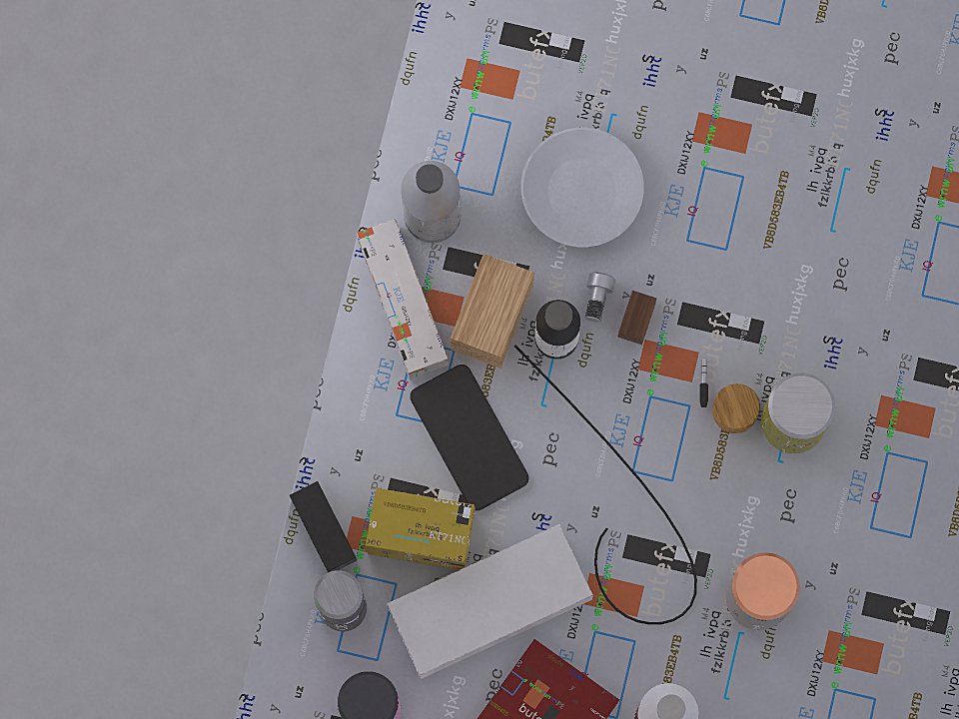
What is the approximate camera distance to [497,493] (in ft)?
12.38

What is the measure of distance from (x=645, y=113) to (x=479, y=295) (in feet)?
1.00

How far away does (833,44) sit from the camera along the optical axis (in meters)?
3.88

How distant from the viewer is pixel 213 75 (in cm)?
472.1

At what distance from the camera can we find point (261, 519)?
15.100ft

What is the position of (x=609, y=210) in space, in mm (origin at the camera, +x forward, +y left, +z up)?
(3840, -149, 171)

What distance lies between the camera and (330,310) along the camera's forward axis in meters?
4.66

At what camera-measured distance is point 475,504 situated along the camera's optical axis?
3.77 metres

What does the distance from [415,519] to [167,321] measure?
3.428ft

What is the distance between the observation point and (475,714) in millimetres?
3737

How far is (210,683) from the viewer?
456.1 cm

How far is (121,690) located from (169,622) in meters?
0.11

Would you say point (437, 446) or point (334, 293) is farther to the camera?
point (334, 293)

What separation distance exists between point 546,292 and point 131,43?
1.13m

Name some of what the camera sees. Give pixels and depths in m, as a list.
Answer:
- plate [582, 187]: 3.845 m

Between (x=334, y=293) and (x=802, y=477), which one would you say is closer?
(x=802, y=477)

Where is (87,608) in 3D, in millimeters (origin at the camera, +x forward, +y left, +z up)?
(4581, 536, -341)
